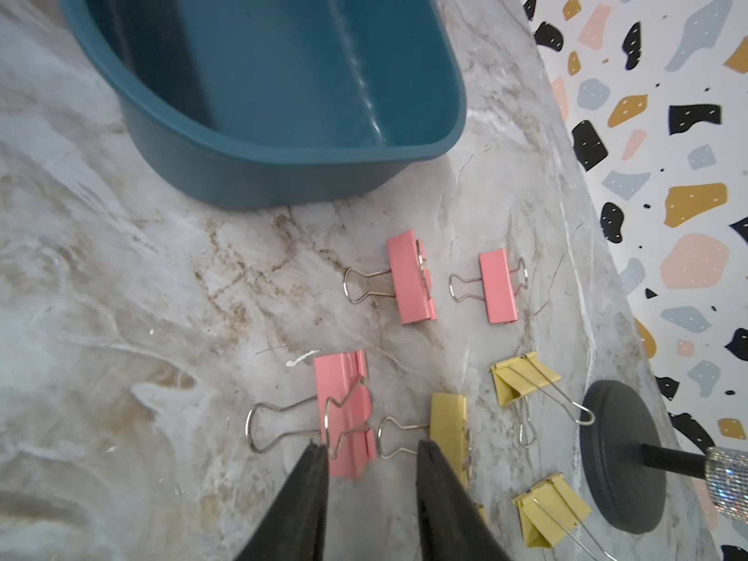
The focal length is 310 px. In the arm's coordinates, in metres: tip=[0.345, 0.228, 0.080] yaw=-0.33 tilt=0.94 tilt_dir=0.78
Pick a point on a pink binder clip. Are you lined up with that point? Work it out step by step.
Pink binder clip: at (344, 413)
Spot straight below the gripper: (302, 435)
Error right in the picture ≈ 0.014 m
Error up in the picture ≈ 0.010 m
Picture right, in the arm's axes = (cos(yaw), sin(yaw)) = (cos(-0.33), sin(-0.33)) = (0.946, -0.324)
Picture up, in the arm's axes = (-sin(yaw), cos(yaw)) = (0.324, 0.946)
Move = error right × picture right + error up × picture up = 0.014 × (0.946, -0.324) + 0.010 × (0.324, 0.946) = (0.016, 0.005) m
New position = tip + move = (0.345, 0.228) + (0.016, 0.005) = (0.361, 0.233) m
Length of the move = √(0.016² + 0.005²) = 0.017 m
Lined up (within 0.02 m)? 0.017 < 0.02, so yes
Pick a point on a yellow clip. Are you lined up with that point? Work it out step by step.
Yellow clip: at (449, 423)
Spot straight below the gripper: (302, 435)
Error right in the picture ≈ 0.081 m
Error up in the picture ≈ 0.004 m
Picture right, in the arm's axes = (cos(yaw), sin(yaw)) = (cos(-0.33), sin(-0.33)) = (0.946, -0.324)
Picture up, in the arm's axes = (-sin(yaw), cos(yaw)) = (0.324, 0.946)
Move = error right × picture right + error up × picture up = 0.081 × (0.946, -0.324) + 0.004 × (0.324, 0.946) = (0.078, -0.022) m
New position = tip + move = (0.345, 0.228) + (0.078, -0.022) = (0.423, 0.206) m
Length of the move = √(0.078² + (-0.022)²) = 0.081 m
Lined up (within 0.02 m)? 0.081 ≥ 0.02, so no
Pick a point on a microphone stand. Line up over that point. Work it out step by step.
Microphone stand: at (620, 461)
Spot straight below the gripper: (302, 435)
Error right in the picture ≈ 0.259 m
Error up in the picture ≈ -0.025 m
Picture right, in the arm's axes = (cos(yaw), sin(yaw)) = (cos(-0.33), sin(-0.33)) = (0.946, -0.324)
Picture up, in the arm's axes = (-sin(yaw), cos(yaw)) = (0.324, 0.946)
Move = error right × picture right + error up × picture up = 0.259 × (0.946, -0.324) + (-0.025) × (0.324, 0.946) = (0.237, -0.108) m
New position = tip + move = (0.345, 0.228) + (0.237, -0.108) = (0.582, 0.120) m
Length of the move = √(0.237² + (-0.108)²) = 0.260 m
Lined up before the move (within 0.02 m)? 0.260 ≥ 0.02, so no
